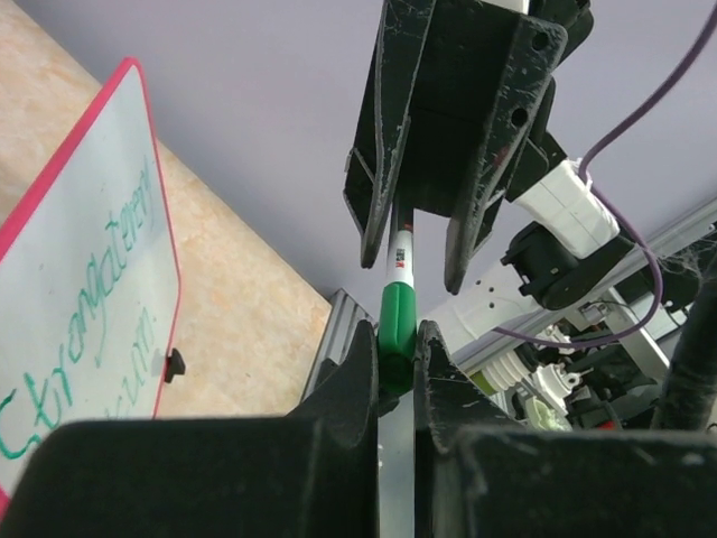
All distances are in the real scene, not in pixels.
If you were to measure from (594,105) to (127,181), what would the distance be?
2.235 ft

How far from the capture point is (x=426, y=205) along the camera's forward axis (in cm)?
24.9

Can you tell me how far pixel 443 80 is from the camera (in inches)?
8.77

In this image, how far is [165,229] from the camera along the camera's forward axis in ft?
1.738

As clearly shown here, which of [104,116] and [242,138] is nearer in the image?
[104,116]

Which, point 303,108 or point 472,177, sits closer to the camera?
point 472,177

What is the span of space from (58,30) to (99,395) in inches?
29.33

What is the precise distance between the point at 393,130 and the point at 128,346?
307mm

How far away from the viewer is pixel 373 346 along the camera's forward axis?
0.403 ft

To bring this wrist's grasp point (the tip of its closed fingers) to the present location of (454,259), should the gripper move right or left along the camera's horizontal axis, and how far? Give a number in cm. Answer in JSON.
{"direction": "right", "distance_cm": 2.6}

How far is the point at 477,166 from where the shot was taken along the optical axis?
201 millimetres

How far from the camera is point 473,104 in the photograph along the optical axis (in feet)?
0.739

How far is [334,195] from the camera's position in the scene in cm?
88.9

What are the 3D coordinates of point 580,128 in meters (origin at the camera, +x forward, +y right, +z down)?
(0.758, 0.363, -0.229)

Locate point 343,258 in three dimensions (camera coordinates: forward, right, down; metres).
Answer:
(0.945, -0.027, -0.020)

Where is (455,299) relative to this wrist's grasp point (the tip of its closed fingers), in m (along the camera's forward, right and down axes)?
(0.470, 0.113, 0.021)

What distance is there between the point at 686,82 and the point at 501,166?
2.366ft

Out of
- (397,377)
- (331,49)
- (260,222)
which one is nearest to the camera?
(397,377)

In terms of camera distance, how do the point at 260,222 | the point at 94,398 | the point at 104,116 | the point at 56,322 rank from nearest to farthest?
the point at 56,322, the point at 94,398, the point at 104,116, the point at 260,222

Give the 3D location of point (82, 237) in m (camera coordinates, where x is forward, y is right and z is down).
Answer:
(0.315, -0.171, -0.020)

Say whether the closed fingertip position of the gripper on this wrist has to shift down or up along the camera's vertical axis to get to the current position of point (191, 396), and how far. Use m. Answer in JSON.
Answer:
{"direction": "down", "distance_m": 0.122}

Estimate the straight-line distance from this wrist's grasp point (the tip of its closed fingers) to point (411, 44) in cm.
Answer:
12.7

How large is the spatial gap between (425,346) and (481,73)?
15.0cm

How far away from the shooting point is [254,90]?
82.4cm

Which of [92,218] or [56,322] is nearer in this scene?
[56,322]

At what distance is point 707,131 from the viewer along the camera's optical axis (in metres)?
0.736

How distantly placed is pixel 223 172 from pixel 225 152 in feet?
0.117
